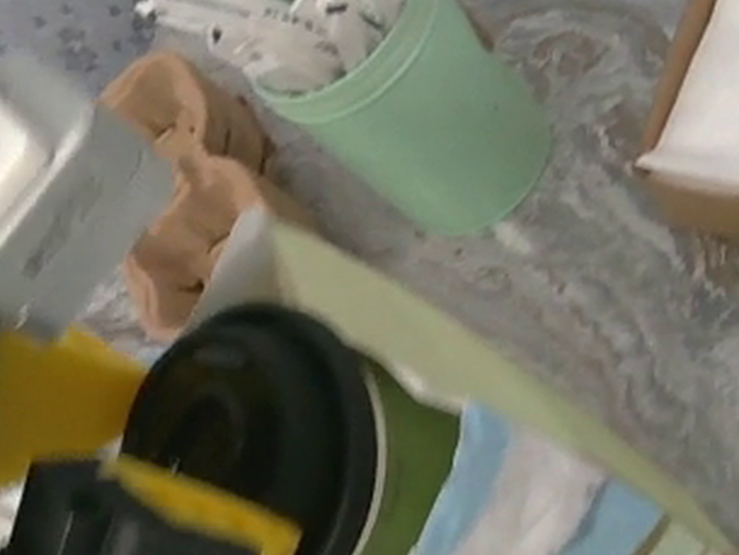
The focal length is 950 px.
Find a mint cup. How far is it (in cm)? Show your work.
Location: (432, 119)
Endpoints: (354, 172), (497, 56)
Apparent size = √((497 − 354)² + (172 − 56)²) = 184 px
Actual size ≈ 9.8 cm
Distance from the camera = focal length × actual size / apparent size = 950 × 9.8 / 184 = 50.6 cm
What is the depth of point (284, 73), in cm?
43.8
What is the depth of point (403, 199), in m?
0.553
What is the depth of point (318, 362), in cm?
24.2
